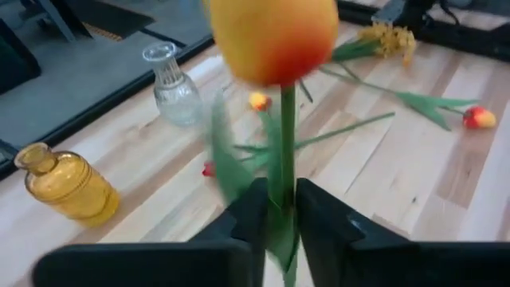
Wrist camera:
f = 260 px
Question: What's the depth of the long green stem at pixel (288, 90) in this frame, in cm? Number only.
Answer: 8.4

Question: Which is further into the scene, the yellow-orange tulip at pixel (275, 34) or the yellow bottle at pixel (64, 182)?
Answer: yellow bottle

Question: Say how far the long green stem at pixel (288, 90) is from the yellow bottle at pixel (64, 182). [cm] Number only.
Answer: 31.7

